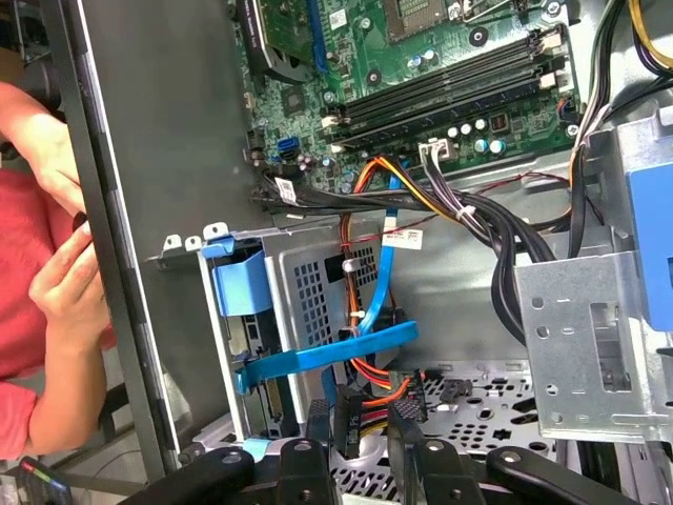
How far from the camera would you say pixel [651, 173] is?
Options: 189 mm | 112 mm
112 mm
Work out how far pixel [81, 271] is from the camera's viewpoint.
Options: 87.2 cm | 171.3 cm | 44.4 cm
44.4 cm
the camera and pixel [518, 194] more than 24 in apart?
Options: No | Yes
No
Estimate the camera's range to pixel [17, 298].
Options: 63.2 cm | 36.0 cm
63.2 cm
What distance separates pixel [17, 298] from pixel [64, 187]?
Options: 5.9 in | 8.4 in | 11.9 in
11.9 in
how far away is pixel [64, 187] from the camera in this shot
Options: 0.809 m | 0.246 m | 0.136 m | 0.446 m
0.446 m
